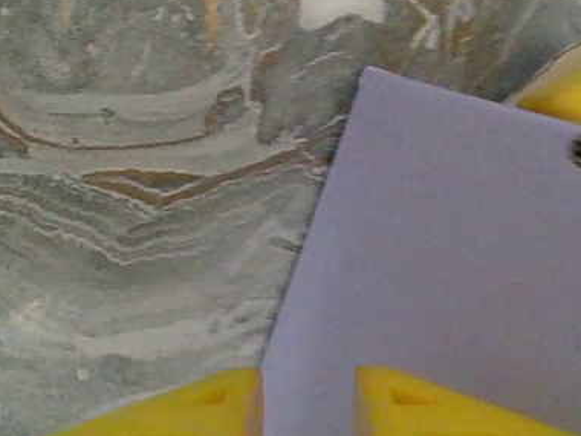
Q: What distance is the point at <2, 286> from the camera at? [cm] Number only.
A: 10.1
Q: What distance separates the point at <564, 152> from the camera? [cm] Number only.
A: 9.3
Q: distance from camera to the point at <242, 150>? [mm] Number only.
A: 117
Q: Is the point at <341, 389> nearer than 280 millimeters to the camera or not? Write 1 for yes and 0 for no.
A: 1
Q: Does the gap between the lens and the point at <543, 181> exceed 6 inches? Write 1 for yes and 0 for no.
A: 0
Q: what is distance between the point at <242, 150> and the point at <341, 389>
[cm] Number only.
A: 5.1
